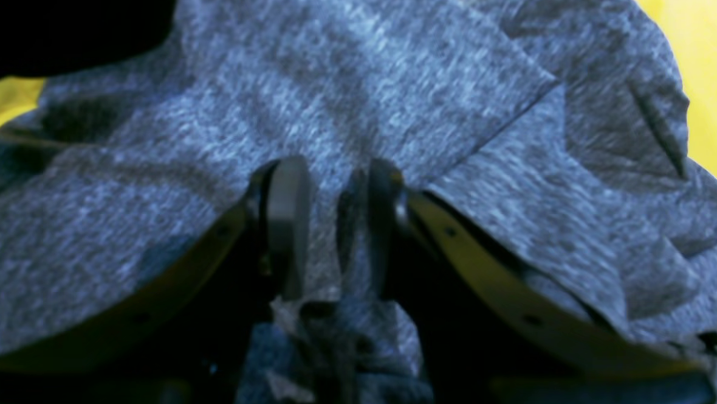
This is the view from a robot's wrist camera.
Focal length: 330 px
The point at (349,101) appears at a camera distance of 119 millimeters.
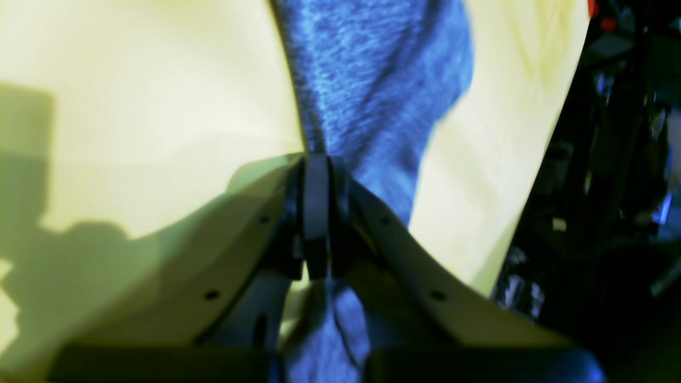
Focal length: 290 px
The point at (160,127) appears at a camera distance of 101 millimeters.
